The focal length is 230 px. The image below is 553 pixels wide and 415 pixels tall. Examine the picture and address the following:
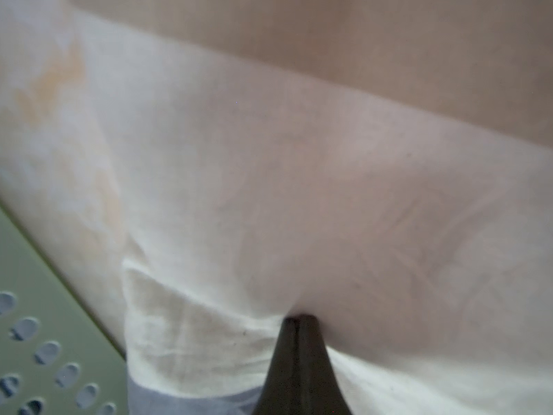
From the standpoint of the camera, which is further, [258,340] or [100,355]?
[100,355]

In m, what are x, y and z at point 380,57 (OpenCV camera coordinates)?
(0.029, -0.038, 0.061)

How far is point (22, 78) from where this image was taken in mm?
90

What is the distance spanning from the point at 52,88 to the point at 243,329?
113mm

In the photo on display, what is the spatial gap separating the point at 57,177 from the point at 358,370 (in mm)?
150

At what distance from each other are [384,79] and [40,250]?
170 millimetres

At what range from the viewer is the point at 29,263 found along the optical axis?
0.418ft

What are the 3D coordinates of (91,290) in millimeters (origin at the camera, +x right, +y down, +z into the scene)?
(-94, 40, 128)

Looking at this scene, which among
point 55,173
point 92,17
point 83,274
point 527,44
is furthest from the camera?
point 83,274

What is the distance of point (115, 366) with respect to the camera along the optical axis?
144 millimetres

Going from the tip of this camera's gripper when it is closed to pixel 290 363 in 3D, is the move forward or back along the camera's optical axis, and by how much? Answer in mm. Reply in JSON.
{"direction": "back", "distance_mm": 26}

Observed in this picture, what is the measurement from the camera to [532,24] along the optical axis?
0.162 feet

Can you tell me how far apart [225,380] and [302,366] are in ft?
0.24

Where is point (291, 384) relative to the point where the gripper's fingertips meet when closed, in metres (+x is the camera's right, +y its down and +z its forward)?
(-0.004, -0.006, -0.032)

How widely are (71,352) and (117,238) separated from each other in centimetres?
7.6

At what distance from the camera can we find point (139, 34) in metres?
0.07

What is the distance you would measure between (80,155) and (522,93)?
0.476ft

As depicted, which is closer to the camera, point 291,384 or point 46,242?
point 291,384

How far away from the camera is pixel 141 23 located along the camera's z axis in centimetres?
7.0

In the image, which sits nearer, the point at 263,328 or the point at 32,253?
the point at 263,328

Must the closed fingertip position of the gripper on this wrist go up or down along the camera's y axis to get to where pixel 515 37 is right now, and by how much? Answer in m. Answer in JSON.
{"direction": "up", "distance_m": 0.088}

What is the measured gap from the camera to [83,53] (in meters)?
0.08

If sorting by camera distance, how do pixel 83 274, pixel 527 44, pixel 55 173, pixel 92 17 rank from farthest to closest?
pixel 83 274, pixel 55 173, pixel 92 17, pixel 527 44

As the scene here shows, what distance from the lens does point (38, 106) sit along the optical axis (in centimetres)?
9.3

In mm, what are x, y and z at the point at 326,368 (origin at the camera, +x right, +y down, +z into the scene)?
(15, 43, 67)

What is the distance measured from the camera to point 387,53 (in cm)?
6.0

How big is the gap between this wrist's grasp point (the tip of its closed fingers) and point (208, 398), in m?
0.07
